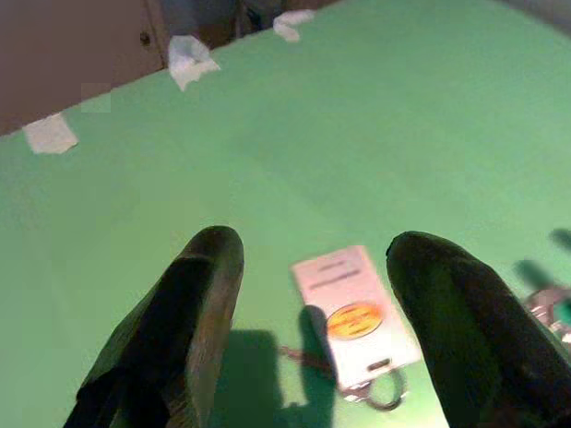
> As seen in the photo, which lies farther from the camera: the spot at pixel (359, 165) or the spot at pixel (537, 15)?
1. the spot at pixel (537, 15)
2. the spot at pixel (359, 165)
1
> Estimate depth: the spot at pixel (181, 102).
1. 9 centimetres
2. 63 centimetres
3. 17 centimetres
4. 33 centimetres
4
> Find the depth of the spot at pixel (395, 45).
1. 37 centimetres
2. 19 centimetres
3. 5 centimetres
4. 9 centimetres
1
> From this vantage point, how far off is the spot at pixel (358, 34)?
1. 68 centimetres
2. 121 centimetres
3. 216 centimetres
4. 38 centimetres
4
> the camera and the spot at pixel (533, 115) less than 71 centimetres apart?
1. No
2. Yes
2
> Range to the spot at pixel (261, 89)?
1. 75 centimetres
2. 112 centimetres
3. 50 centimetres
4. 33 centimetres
4
